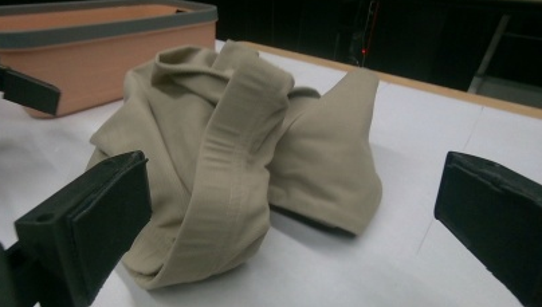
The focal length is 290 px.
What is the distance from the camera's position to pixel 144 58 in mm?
350

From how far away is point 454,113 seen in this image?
348 millimetres

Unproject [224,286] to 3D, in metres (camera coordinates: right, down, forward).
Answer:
(-0.025, 0.071, 0.156)

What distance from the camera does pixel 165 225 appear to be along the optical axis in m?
0.15

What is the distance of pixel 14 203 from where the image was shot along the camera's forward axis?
204 millimetres

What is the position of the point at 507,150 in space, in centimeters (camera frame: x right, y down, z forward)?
(22.8, -0.3, 28.1)

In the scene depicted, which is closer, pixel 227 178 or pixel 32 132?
pixel 227 178

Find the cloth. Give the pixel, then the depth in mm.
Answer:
(232, 157), 144 mm

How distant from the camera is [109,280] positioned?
6.20 inches

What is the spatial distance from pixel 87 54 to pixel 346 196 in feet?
0.98

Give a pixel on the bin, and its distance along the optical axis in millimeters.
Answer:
(98,36), 299 millimeters

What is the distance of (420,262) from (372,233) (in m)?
0.03

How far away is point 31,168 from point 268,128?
0.22 m

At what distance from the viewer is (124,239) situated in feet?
0.24

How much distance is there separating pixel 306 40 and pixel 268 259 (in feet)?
4.78

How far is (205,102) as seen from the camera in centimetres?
16.1

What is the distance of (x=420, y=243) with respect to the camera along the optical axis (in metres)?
0.18

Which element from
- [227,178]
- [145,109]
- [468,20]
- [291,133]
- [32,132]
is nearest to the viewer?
[227,178]

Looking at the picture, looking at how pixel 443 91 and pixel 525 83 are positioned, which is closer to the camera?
pixel 443 91
